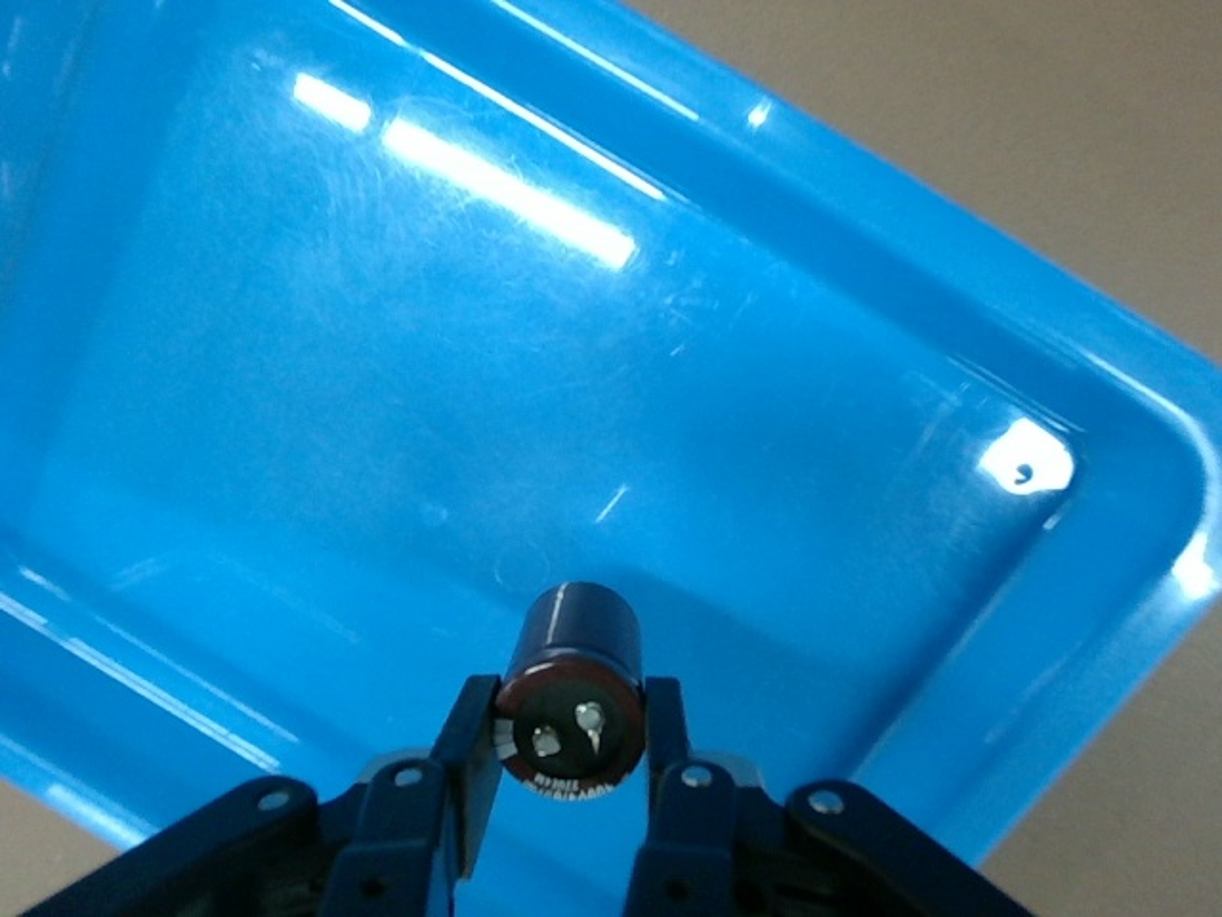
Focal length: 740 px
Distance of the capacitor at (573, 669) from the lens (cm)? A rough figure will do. About 15 cm from the camera.
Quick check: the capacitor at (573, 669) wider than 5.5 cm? no
